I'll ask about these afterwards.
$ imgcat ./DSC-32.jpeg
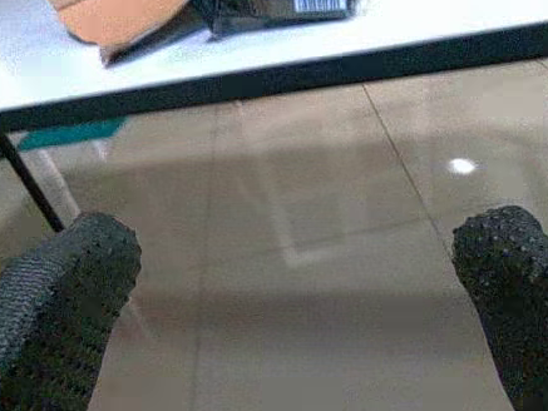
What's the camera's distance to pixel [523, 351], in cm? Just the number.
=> 8.3
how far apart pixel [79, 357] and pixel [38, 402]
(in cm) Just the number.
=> 1.2
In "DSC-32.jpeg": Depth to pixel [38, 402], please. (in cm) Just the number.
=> 6.5
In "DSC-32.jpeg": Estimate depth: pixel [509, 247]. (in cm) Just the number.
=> 8.6
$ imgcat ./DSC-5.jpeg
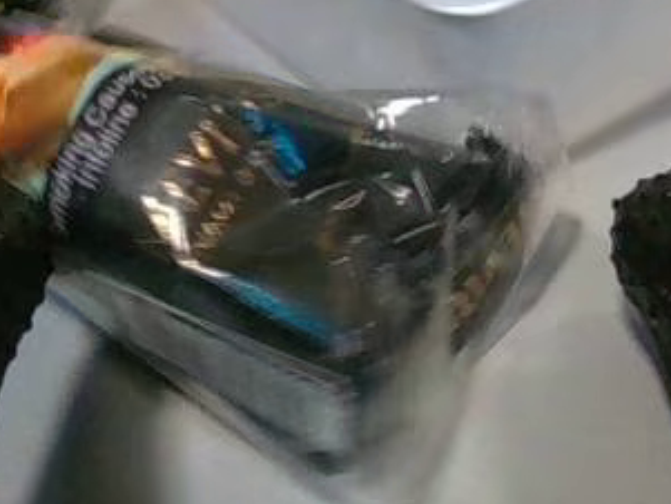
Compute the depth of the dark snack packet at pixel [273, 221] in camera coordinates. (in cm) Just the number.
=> 9.1
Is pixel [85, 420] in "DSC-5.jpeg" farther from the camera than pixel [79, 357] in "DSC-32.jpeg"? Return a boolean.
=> True
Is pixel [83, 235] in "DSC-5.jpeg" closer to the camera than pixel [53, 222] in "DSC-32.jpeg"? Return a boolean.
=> True
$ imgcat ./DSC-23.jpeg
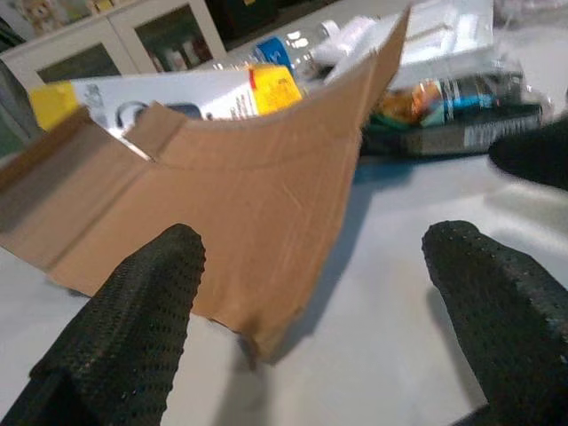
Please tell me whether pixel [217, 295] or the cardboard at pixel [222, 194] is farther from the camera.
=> cardboard at pixel [222, 194]
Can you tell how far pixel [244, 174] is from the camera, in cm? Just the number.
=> 21.7
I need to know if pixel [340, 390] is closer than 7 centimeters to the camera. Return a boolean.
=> False
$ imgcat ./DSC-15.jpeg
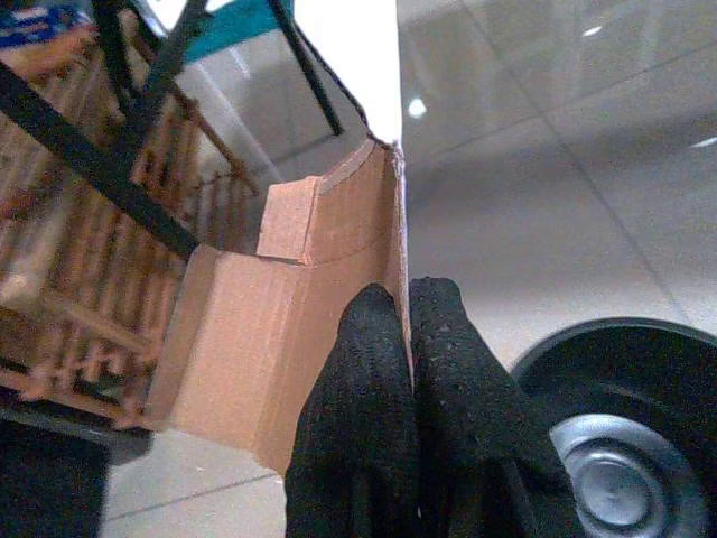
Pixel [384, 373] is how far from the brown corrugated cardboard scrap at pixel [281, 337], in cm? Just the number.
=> 14.1
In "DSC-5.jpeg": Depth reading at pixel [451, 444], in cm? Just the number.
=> 10.3
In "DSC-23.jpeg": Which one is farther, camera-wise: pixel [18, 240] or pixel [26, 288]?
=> pixel [26, 288]
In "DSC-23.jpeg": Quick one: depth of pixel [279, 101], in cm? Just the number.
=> 29.9
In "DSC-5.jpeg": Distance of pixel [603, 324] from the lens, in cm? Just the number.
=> 11.2
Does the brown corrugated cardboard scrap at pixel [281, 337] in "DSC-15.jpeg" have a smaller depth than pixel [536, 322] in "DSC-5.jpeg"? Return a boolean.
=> False
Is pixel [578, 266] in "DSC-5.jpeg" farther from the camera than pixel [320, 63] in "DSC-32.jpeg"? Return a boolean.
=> False
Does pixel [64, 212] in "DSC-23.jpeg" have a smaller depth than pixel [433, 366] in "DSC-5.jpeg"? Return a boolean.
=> False
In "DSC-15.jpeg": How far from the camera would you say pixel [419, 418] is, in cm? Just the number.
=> 6.4
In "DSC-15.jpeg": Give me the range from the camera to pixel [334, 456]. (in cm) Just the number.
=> 5.8
